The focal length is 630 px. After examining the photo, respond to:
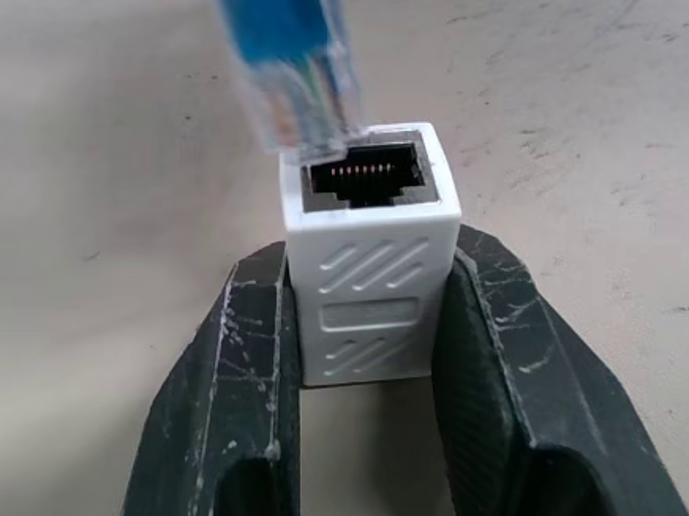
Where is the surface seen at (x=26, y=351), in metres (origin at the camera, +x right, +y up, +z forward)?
(-0.050, -0.015, 0.095)

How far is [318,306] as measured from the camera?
0.081 metres

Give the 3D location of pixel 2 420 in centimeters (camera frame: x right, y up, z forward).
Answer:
(-5.0, -2.4, 9.0)

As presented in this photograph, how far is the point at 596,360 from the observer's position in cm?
6.7

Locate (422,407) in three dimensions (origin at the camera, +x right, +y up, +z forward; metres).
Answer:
(0.011, -0.022, 0.094)

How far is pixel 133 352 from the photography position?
0.312 feet

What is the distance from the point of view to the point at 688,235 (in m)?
0.107

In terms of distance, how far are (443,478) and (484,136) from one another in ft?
0.209

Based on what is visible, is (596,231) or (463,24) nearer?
(596,231)

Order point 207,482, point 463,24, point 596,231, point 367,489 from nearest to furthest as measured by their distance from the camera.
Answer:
point 207,482, point 367,489, point 596,231, point 463,24

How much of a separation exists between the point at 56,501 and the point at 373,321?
0.163ft

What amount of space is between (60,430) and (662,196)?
10.5 cm

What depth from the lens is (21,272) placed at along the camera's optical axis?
104 mm

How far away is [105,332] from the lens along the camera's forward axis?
9.7 centimetres

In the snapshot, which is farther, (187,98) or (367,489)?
(187,98)

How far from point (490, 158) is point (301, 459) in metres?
0.064

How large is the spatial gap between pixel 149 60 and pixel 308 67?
8.3 centimetres

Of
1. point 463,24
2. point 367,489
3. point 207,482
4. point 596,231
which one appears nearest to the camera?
point 207,482

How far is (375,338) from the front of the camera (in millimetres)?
85

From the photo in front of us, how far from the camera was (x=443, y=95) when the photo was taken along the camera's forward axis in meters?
0.127

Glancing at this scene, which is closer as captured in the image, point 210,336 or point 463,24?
point 210,336

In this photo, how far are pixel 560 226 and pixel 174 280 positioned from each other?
0.066 m

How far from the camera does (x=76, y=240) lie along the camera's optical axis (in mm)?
107
